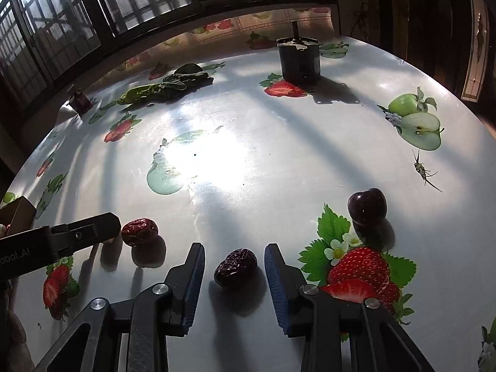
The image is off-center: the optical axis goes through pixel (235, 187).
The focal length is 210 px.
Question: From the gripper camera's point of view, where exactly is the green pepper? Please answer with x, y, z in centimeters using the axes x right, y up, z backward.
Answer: (-11.7, 17.6, -31.2)

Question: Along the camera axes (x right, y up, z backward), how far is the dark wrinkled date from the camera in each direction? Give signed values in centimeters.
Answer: (0.2, -4.3, -11.5)

